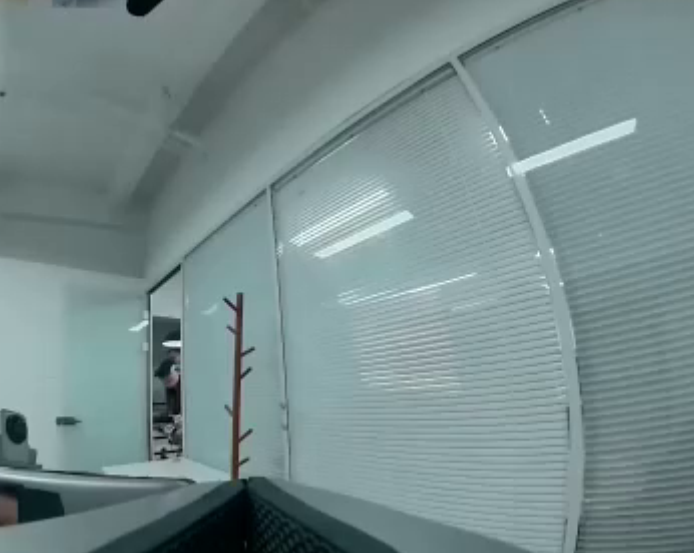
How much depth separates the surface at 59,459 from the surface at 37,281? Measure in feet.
1.5 ft.
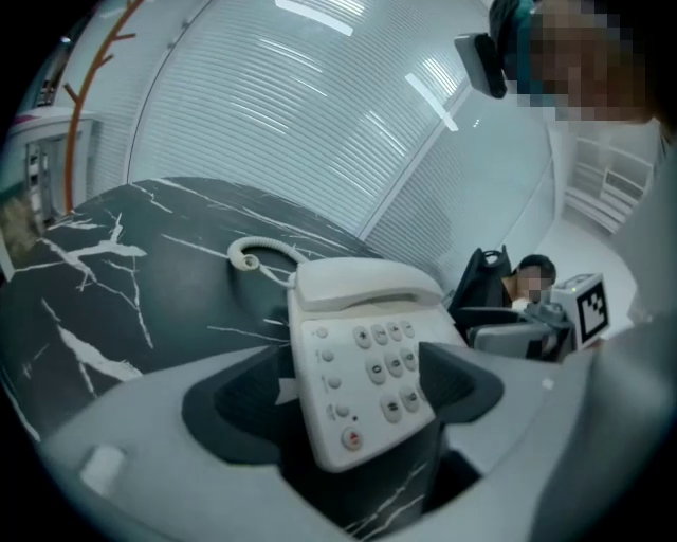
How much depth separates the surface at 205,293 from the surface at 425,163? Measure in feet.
1.5 ft.
